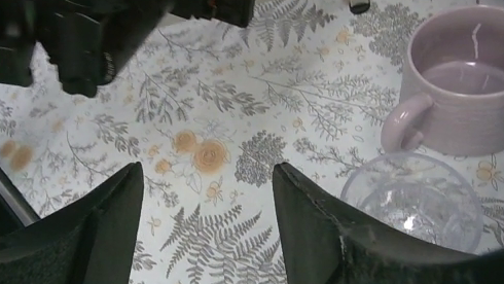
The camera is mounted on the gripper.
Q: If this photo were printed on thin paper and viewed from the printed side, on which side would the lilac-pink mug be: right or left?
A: right
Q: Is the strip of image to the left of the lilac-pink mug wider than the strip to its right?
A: yes
